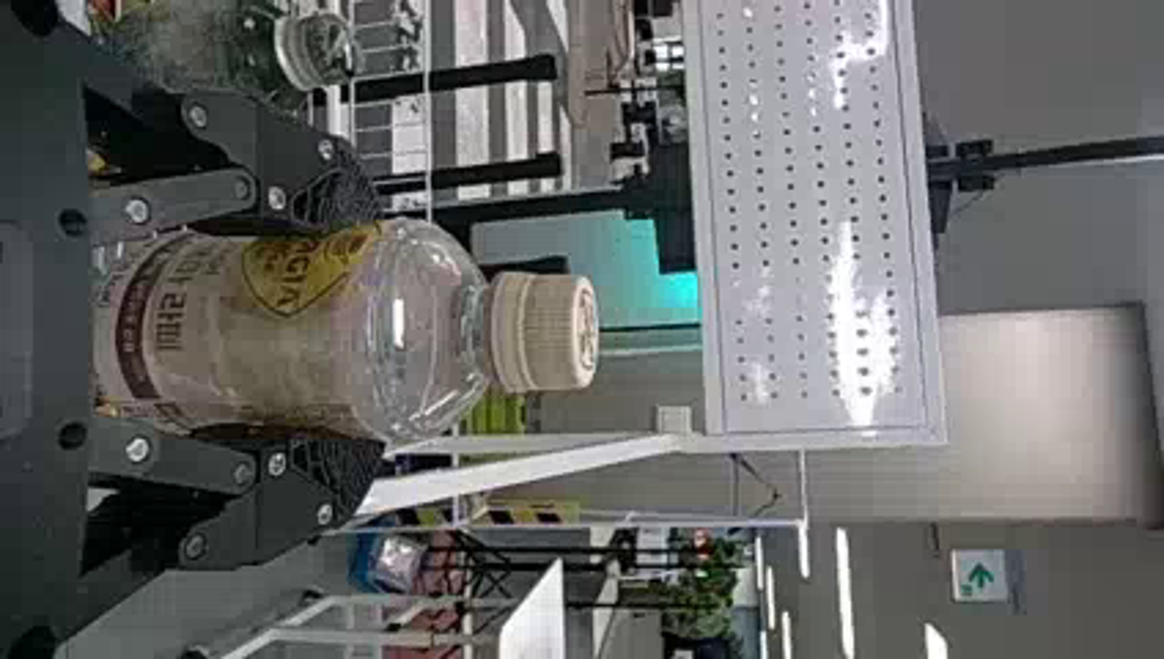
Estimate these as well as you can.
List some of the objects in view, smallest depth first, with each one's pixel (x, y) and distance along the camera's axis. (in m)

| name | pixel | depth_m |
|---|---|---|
| white perforated metal panel | [813, 232] | 0.500 |
| green exit sign | [978, 575] | 2.580 |

